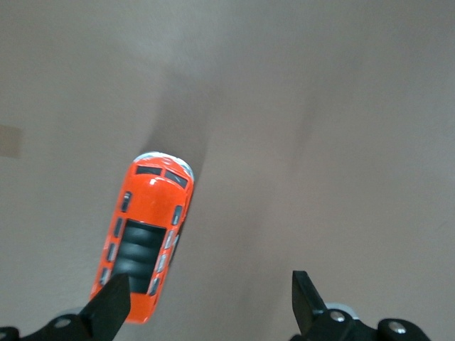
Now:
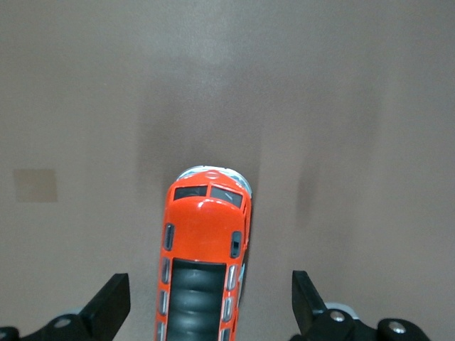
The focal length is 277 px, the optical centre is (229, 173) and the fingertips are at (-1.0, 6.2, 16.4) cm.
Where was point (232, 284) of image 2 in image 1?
[168, 245]
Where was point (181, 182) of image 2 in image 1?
[142, 162]
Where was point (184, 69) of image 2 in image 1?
[158, 72]
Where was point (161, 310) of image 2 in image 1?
[108, 258]
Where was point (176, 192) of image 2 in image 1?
[137, 169]
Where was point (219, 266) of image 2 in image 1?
[161, 229]
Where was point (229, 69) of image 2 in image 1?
[194, 80]
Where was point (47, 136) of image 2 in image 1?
[21, 98]
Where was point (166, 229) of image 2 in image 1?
[124, 196]
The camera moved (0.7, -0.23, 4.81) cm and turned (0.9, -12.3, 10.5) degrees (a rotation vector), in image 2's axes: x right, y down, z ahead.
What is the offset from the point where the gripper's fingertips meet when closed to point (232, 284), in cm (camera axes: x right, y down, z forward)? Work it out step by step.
Same point in image 1: (168, 245)
Lens distortion: small
Corrected for the turn = (168, 245) rotated by (-0.9, 12.3, -10.5) degrees = (242, 253)
Shift in y = 253 - 284 = -31 px
Pixels from centre = 253 - 173 = 80 px
Depth = (focal length · move down - pixels from centre · move ahead) / shift = (277 · (-0.23) - 80 · 4.81) / (-31) = (-63.71 - 384.8) / (-31) = -448.51 / (-31) = 14.5 cm
Right of the camera = (x - centre x) · depth / focal length = (232 - 229) · 14.5 / 277 = 0.2 cm
Down from the camera = (y - centre y) · depth / focal length = (284 - 173) · 14.5 / 277 = 5.8 cm
From the fingertips = (right, down, depth) - fingertips = (0.2, 5.8, 14.5) - (-1.0, 6.2, 16.4) = (1.2, -0.4, -1.9) cm
Between the fingers? yes
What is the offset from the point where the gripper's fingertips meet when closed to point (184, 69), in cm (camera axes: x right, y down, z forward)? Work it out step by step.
Same point in image 1: (158, 72)
Lens distortion: small
Corrected for the turn = (158, 72) rotated by (-0.9, 12.3, -10.5) degrees = (203, 89)
Shift in y = 89 - 69 = 20 px
Pixels from centre = 89 - 173 = -84 px
Depth = (focal length · move down - pixels from centre · move ahead) / shift = (277 · (-0.23) - (-84) · 4.81) / 20 = (-63.71 - (-404.04)) / 20 = 340.33 / 20 = 17.0 cm
Right of the camera = (x - centre x) · depth / focal length = (184 - 229) · 17.0 / 277 = -2.8 cm
Down from the camera = (y - centre y) · depth / focal length = (69 - 173) · 17.0 / 277 = -6.4 cm
From the fingertips = (right, down, depth) - fingertips = (-2.8, -6.4, 17.0) - (-1.0, 6.2, 16.4) = (-1.8, -12.6, 0.6) cm
Between the fingers? no
